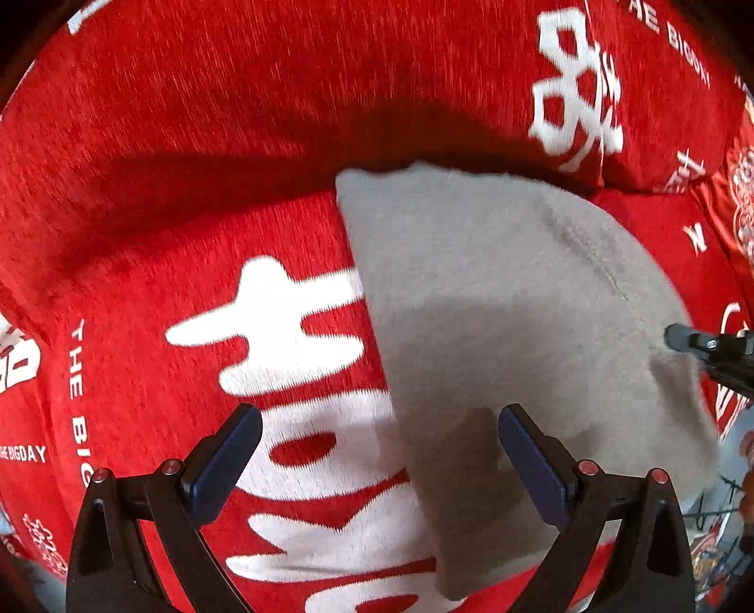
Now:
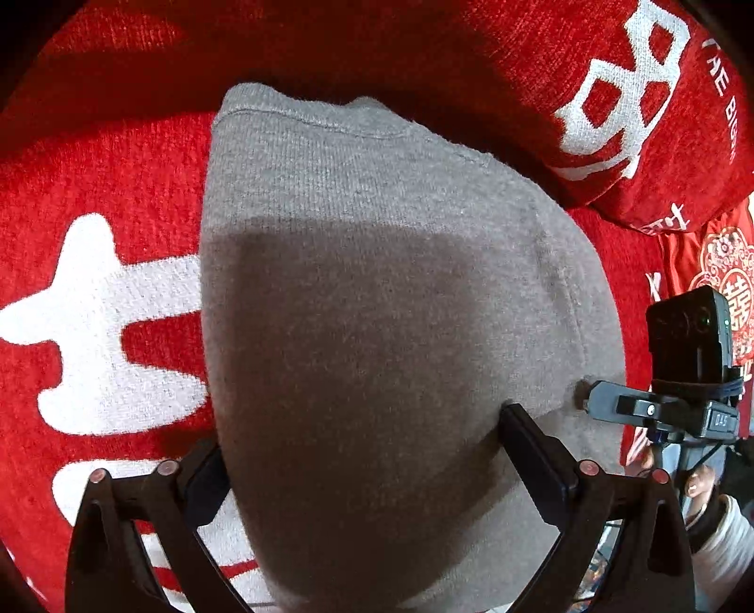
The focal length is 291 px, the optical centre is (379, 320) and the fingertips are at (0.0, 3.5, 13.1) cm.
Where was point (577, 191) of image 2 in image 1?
[584, 178]
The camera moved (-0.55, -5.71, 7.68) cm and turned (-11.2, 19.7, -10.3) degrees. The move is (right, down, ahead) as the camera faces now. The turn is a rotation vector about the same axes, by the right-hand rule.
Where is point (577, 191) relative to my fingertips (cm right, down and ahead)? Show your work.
Match in image 1: (584, 178)
Lens distortion: too large to triangulate
Estimated depth ≈ 17.6 cm
Right of the camera ≈ 15.8 cm
Down from the camera ≈ -10.3 cm
From the fingertips = (right, down, depth) - fingertips = (15.8, -10.3, 17.6) - (0.0, 3.5, 13.1) = (15.8, -13.8, 4.5) cm
Between the fingers? no
